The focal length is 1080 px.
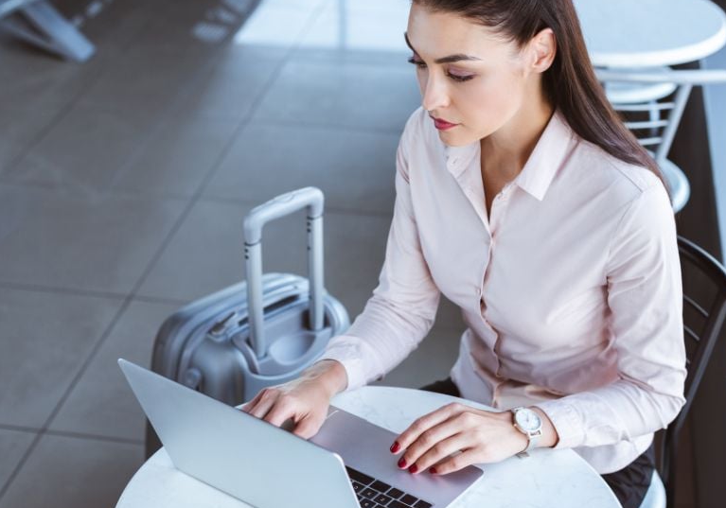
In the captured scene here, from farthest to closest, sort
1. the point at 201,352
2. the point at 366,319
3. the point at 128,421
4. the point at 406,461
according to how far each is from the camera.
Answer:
the point at 128,421 → the point at 201,352 → the point at 366,319 → the point at 406,461

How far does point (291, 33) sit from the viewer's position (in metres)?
5.05

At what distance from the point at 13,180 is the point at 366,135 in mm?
1299

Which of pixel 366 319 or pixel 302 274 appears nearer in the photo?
pixel 366 319

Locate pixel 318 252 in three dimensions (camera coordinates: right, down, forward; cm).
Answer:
(-9, 0, 207)

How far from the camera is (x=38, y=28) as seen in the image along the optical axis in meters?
4.88

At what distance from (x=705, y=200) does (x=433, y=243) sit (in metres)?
1.65

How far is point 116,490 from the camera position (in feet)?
8.16

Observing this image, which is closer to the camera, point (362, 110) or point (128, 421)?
point (128, 421)

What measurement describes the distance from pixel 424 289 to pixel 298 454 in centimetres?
65

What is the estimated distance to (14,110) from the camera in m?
4.30

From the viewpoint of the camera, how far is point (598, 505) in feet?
4.39

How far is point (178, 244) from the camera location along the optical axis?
11.2 ft

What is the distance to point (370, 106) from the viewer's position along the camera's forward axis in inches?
172

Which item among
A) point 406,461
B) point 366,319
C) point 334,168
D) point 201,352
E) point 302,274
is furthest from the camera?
point 334,168

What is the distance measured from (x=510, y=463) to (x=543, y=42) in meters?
0.56

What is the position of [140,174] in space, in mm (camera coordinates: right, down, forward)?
(-792, -283, 3840)

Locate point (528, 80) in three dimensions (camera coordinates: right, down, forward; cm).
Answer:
(23, -24, 148)

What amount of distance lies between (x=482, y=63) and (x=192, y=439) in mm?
604

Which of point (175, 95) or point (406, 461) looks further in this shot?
point (175, 95)

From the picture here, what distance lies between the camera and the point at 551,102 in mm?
1525

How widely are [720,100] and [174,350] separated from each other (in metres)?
2.14

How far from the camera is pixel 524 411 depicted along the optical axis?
1.43 metres
